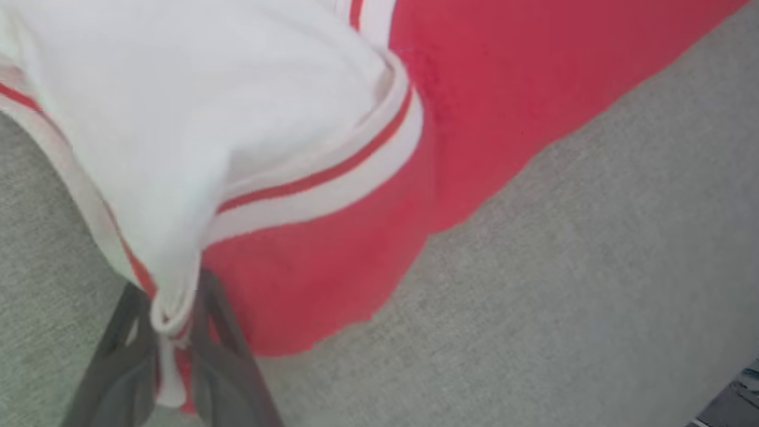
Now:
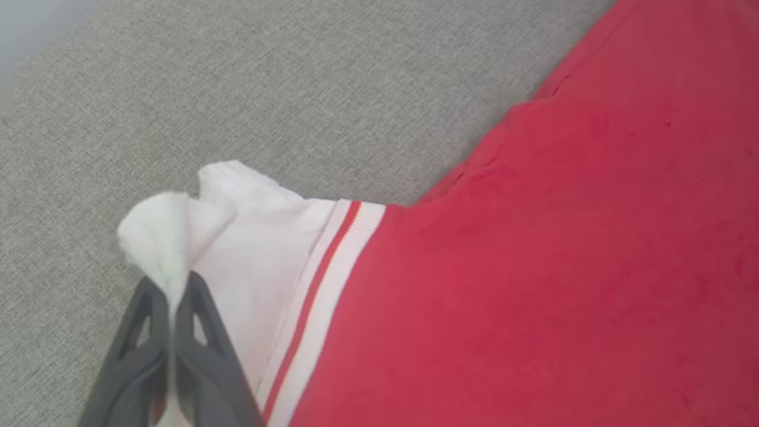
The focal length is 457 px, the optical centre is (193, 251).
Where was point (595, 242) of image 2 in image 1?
out of view
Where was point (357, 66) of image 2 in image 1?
out of view
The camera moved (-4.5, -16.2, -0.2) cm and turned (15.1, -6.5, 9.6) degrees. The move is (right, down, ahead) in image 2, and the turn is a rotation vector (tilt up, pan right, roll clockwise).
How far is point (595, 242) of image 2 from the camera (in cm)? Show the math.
Match in image 1: out of view, so can't triangulate
Estimated depth ≈ 19.3 cm
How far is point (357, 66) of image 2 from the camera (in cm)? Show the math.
Match in image 1: out of view, so can't triangulate
Estimated depth ≈ 23.8 cm
